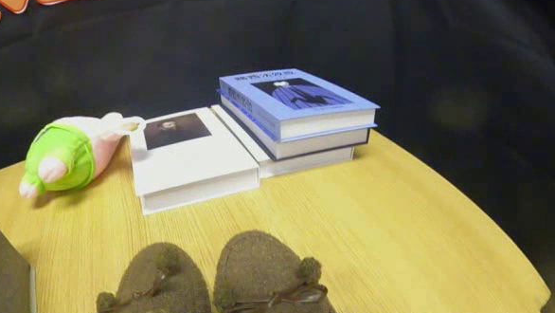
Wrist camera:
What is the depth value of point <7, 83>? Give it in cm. approximately 50.2 cm
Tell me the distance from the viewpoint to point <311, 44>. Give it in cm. approximately 79.4 cm
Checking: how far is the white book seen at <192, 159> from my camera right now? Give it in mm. approximately 404 mm
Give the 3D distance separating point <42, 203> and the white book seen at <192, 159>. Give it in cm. approximately 25.7 cm
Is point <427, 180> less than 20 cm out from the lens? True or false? false
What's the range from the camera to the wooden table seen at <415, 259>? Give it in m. approximately 0.290 m
